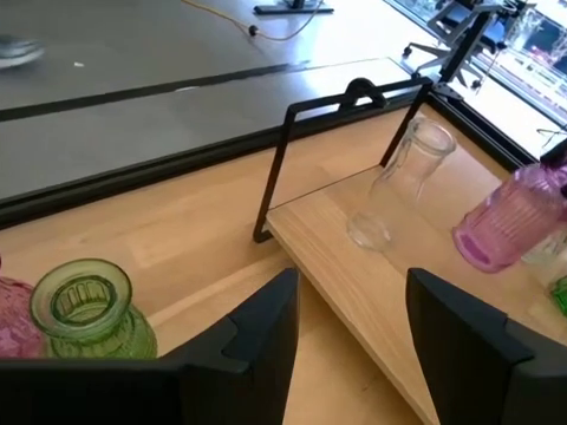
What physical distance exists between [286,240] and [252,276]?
2.17 inches

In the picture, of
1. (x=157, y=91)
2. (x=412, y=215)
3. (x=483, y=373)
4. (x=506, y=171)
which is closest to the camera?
(x=483, y=373)

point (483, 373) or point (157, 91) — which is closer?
point (483, 373)

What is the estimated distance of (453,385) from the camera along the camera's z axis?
0.07 meters

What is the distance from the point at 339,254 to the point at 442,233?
151 mm

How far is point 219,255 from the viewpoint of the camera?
41.6 cm

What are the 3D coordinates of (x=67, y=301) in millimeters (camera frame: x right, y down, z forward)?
(-122, 51, 226)

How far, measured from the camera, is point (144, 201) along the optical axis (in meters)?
0.44

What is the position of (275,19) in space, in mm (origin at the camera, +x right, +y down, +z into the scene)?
(-52, -1406, 2799)

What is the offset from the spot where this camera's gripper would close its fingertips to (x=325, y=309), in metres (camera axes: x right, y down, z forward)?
(0.025, 0.083, 0.293)

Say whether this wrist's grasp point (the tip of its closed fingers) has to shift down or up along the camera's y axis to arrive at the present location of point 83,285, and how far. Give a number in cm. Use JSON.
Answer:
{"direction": "down", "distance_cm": 2.2}

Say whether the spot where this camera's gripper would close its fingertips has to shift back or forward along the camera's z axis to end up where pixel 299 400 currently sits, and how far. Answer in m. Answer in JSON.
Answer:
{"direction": "forward", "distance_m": 0.228}

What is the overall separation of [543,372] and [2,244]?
1.415 feet

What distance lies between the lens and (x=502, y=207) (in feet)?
1.04

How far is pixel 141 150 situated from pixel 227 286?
1387mm

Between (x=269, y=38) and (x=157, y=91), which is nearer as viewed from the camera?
(x=157, y=91)

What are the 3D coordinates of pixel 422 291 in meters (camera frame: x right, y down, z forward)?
(0.033, 0.019, 0.089)

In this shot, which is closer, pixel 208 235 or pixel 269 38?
pixel 208 235

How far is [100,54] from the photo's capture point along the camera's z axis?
199.2cm

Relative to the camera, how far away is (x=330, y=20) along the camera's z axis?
3050 millimetres

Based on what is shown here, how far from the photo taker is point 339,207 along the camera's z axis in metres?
0.44

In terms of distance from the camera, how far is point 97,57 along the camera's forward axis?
1976 millimetres

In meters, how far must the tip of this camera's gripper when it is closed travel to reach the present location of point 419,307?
0.02

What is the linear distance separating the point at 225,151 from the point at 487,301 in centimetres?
36.1

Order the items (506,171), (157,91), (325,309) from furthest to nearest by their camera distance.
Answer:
1. (157,91)
2. (506,171)
3. (325,309)

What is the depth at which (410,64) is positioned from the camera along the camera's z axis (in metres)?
2.90

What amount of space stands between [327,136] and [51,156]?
1.31m
